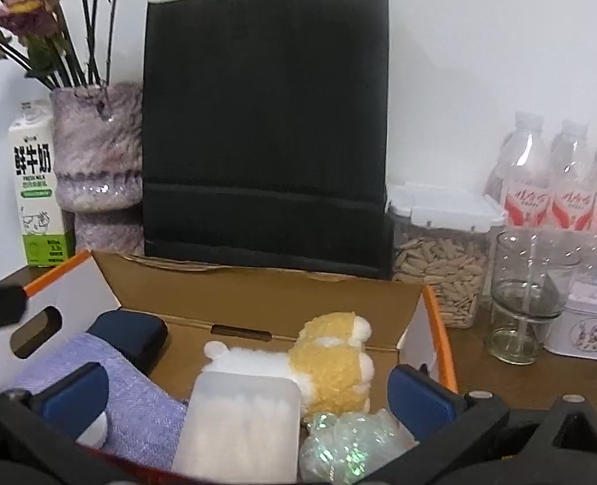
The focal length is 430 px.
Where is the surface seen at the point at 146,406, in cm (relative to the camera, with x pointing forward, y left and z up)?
(26.3, 10.1, -11.1)

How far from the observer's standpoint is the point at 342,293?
0.364 metres

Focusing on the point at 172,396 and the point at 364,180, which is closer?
the point at 172,396

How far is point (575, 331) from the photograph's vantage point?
35.9 cm

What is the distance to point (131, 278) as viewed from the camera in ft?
1.309

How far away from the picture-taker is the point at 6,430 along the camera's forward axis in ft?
0.205

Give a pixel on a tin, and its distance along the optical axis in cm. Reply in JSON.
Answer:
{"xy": [596, 328], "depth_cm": 35.0}

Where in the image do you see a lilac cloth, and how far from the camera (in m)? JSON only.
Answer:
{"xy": [140, 403], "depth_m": 0.264}

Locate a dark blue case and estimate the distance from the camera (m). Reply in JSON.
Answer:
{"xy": [131, 331], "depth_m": 0.332}

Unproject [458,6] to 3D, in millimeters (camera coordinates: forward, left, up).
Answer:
(408, -186, 265)

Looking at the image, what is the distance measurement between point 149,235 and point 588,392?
47.4cm

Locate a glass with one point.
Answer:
(521, 305)

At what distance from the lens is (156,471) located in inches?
6.28

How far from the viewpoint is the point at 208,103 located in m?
0.400

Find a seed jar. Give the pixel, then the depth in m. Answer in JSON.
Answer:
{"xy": [440, 253], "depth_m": 0.392}

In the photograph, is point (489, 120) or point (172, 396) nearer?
point (172, 396)

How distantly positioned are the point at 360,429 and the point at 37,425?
0.182 m

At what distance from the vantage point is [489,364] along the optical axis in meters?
0.361

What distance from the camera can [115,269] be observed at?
399 millimetres

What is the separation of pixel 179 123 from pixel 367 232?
0.701 feet

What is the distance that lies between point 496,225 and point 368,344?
164 millimetres

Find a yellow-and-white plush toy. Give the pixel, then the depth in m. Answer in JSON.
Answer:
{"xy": [330, 362], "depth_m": 0.267}

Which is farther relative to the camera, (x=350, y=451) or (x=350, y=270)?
(x=350, y=270)
